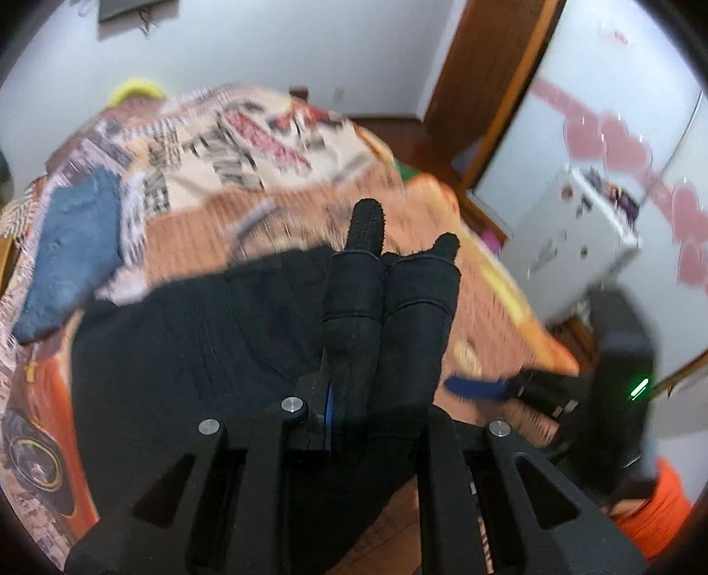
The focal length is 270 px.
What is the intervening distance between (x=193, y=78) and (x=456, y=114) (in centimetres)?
180.1

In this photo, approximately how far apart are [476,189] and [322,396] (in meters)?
1.45

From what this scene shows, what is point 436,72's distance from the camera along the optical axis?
161.3 centimetres

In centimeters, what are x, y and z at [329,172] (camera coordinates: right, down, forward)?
(-4.2, -18.5, 41.5)

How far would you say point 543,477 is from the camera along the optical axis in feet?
0.14

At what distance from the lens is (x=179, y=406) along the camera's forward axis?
145 millimetres

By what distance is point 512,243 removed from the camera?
0.92 metres

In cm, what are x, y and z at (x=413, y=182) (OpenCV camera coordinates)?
(9.6, -17.5, 43.0)

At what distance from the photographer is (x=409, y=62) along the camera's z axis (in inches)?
58.54

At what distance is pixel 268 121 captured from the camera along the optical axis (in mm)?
444

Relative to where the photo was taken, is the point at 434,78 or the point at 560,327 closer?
the point at 560,327

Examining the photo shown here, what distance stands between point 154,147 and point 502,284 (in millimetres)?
691

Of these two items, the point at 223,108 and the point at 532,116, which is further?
the point at 532,116

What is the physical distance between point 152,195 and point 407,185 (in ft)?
1.31

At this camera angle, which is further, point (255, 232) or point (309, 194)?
point (309, 194)

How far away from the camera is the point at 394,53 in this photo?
4.512 ft

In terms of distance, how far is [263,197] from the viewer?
0.33 meters
